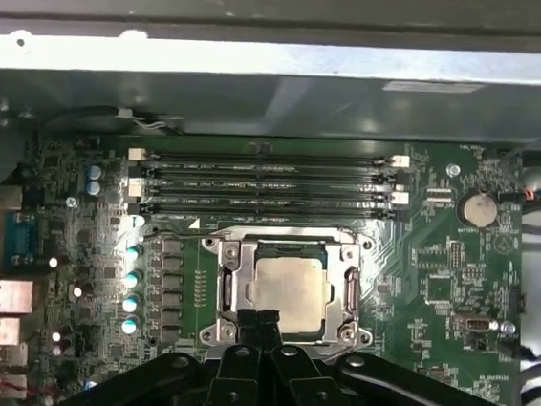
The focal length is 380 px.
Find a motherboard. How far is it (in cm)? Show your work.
Position in the image: (382, 245)
Endpoints: (4, 264), (520, 272)
Span in the image = sqrt((520 - 4)^2 + (272 - 264)^2) = 516 px
Real span ≈ 30.4 cm
Distance = focal length * real span / span in the image = 380 * 30.4 / 516 = 22.4 cm
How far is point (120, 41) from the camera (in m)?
0.077
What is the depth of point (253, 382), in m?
0.093
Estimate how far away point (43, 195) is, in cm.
22.2
